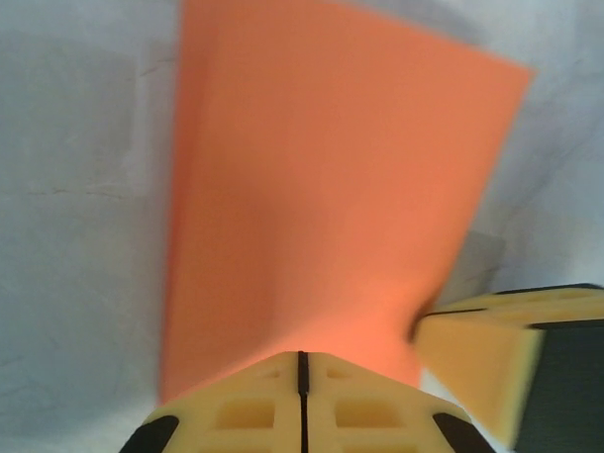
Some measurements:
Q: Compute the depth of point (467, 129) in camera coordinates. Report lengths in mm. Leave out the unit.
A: 126
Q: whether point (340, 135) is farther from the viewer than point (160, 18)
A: yes
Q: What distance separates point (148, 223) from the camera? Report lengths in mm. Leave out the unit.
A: 82
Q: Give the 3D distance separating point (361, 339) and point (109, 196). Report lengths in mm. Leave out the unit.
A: 86
